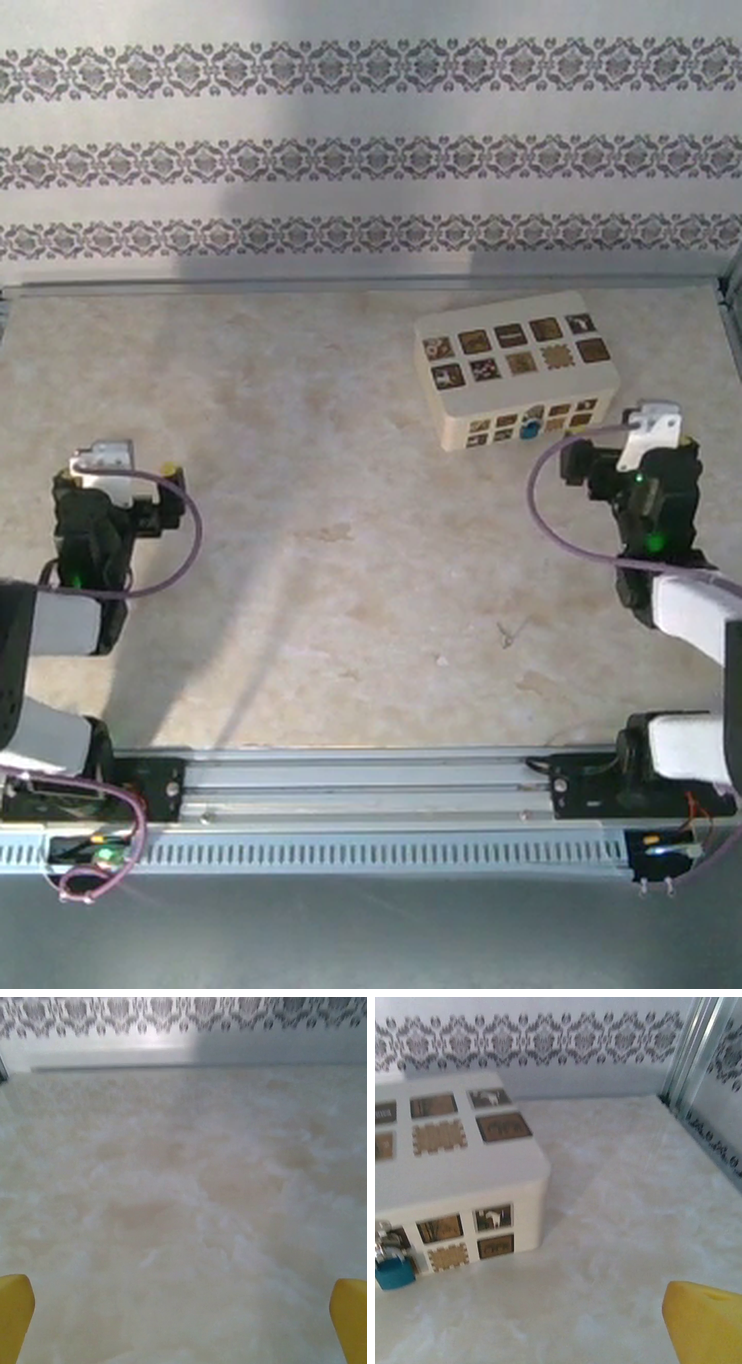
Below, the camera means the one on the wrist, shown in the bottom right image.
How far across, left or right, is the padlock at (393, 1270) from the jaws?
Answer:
Roughly 8.4 centimeters left for the padlock at (393, 1270).
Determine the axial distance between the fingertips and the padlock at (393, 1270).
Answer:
About 9.1 centimeters, forward only.
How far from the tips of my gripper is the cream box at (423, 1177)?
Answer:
12.6 centimeters.
